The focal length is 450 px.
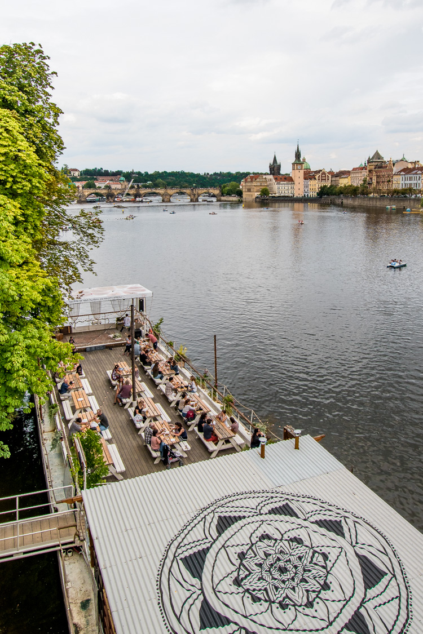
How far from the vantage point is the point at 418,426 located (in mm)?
22016

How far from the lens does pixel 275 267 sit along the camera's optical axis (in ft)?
220

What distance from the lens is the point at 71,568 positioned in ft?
39.1

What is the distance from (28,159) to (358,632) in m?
15.9

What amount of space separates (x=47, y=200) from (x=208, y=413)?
42.3 feet

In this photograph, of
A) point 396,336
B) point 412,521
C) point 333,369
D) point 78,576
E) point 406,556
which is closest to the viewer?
point 406,556

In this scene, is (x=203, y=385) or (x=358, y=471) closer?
(x=358, y=471)

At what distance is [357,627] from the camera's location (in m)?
7.34

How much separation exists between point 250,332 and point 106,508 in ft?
88.4

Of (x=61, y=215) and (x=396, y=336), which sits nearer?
(x=61, y=215)

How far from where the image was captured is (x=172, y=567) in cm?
851

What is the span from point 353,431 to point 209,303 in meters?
26.7

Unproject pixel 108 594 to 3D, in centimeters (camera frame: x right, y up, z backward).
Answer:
(-185, -498, -805)

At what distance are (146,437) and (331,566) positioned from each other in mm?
8454

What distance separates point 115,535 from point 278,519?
3448 mm

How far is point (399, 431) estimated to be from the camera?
21.6 m

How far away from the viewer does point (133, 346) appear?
17.0 meters

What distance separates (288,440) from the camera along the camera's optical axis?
12.9 m

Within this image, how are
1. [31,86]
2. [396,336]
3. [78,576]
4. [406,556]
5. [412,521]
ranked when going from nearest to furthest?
1. [406,556]
2. [78,576]
3. [412,521]
4. [31,86]
5. [396,336]

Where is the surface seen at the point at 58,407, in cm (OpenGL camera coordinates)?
(-614, -362, -1802)

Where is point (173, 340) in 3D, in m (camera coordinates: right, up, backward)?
(-2.96, -1.82, -35.41)

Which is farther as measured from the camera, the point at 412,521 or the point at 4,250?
the point at 412,521

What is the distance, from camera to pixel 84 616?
418 inches
